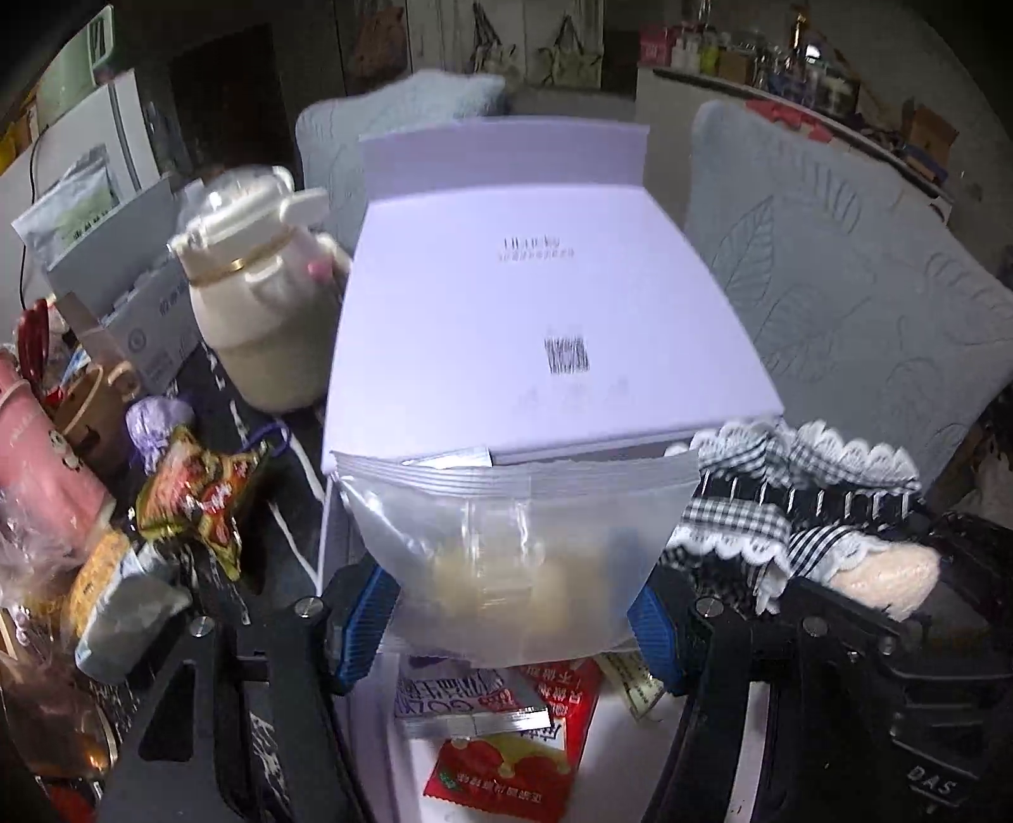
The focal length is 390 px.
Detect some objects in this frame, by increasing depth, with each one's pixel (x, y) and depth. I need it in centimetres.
black white gingham scrunchie: [773, 504]; 10.3 cm
silver purple snack packet: [435, 698]; 12.1 cm
gold red snack wrapper: [195, 490]; 17.0 cm
white thermos jug: [266, 289]; 17.3 cm
white cardboard box: [517, 289]; 19.7 cm
light blue chair: [328, 133]; 39.6 cm

